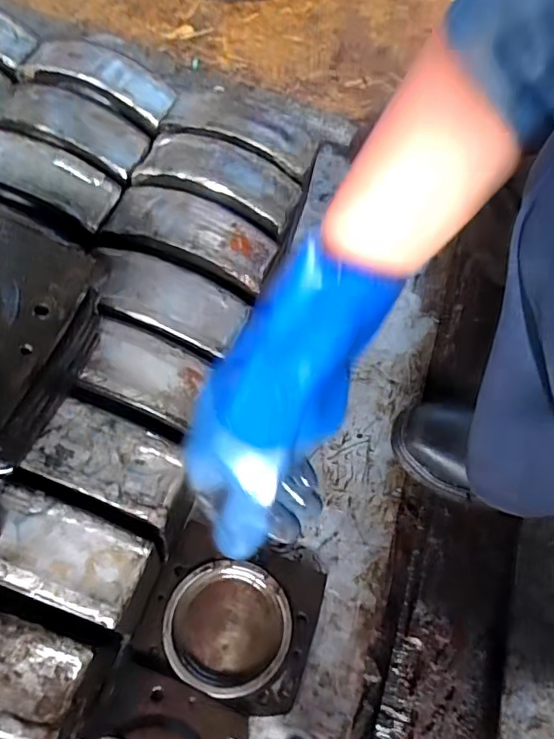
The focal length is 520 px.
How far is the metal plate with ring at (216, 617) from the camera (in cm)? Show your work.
Edge pixels: (151, 590), (311, 644)
Real span ~ 16.0 cm
Apparent span = sqrt((311 - 151)**2 + (644 - 590)**2) = 169 px
Distance from the camera = focal length * real span / apparent span = 520 * 16.0 / 169 = 49.2 cm
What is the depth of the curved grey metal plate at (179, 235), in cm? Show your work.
Edge pixels: (119, 201), (270, 264)
Real span ~ 15.1 cm
Apparent span = sqrt((270 - 119)**2 + (264 - 201)**2) = 164 px
Distance from the camera = focal length * real span / apparent span = 520 * 15.1 / 164 = 47.9 cm
